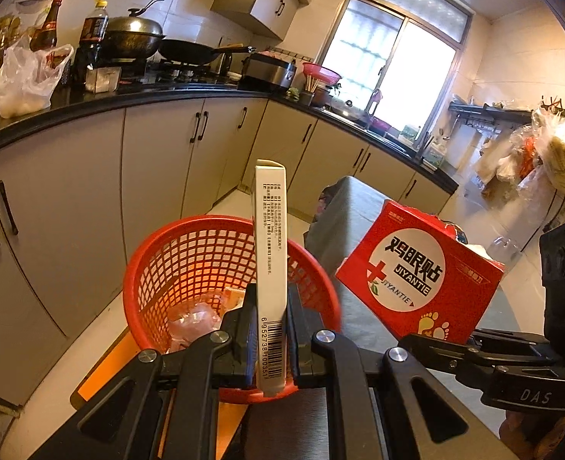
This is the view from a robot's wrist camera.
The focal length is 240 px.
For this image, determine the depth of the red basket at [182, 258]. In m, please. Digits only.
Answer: 0.26
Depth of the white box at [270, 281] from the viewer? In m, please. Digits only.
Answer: 0.10
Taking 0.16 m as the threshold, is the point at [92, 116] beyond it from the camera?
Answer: Yes
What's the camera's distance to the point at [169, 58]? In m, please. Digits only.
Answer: 0.76
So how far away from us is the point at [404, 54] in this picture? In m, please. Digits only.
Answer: 1.43
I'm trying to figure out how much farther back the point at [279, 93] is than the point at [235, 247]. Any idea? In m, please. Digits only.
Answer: 1.13
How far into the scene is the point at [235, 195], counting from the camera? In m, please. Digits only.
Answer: 1.74
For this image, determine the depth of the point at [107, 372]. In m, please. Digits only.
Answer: 0.21
